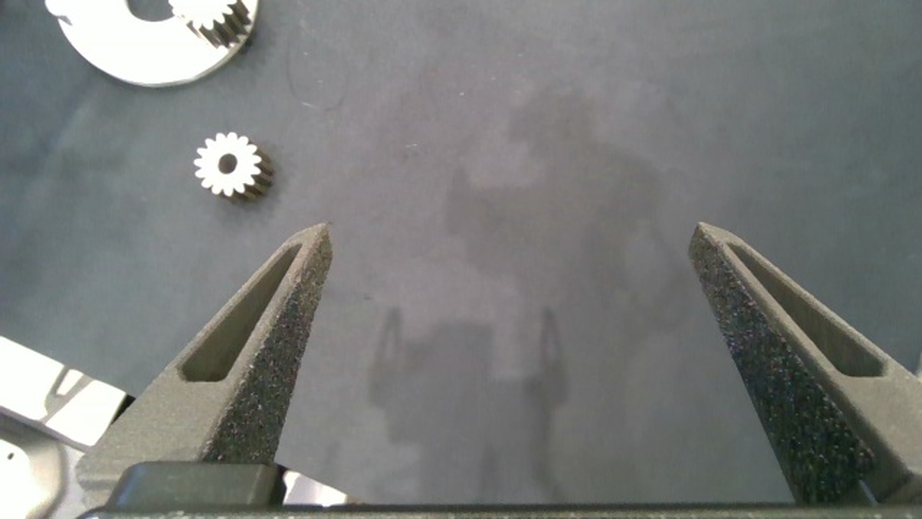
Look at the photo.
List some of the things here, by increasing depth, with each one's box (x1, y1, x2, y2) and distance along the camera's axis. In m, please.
1. small metal gear: [194, 133, 274, 199]; 0.313 m
2. silver metal part: [46, 0, 259, 86]; 0.325 m

